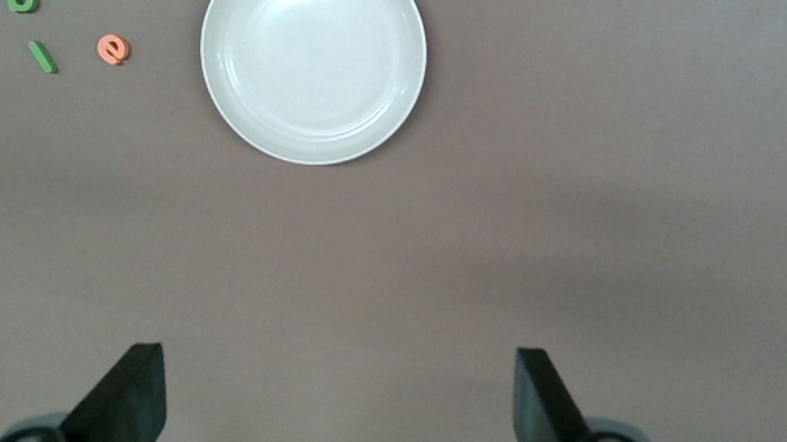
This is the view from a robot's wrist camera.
Question: Can you confirm the beige plate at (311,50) lies to the right of the end effector? Return a boolean.
Answer: false

Question: What is the depth value of the beige plate, in centimetres?
Answer: About 54.3 cm from the camera.

Question: Where is the beige plate vertically relative to where my hand is pointing, in the wrist camera image, in centimetres?
Answer: Move 10.1 cm up.

